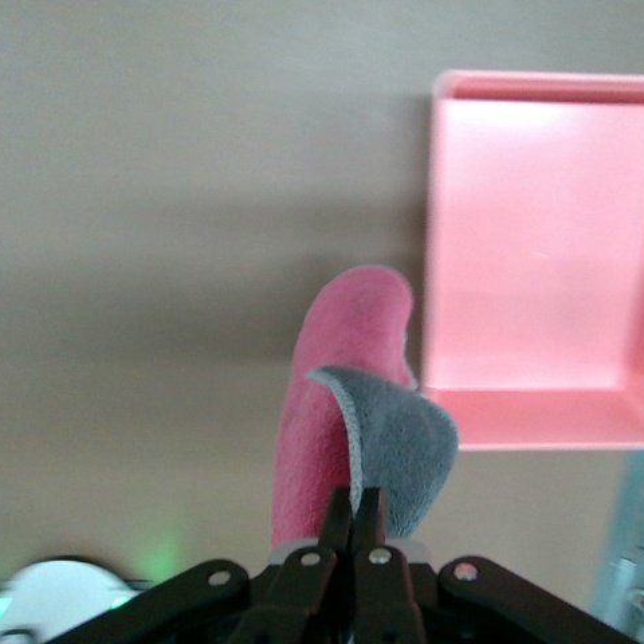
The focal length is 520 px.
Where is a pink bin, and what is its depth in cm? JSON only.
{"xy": [585, 193], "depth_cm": 50.7}
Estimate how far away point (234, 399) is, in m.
0.569
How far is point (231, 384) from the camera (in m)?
0.562
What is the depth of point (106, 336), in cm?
53.5
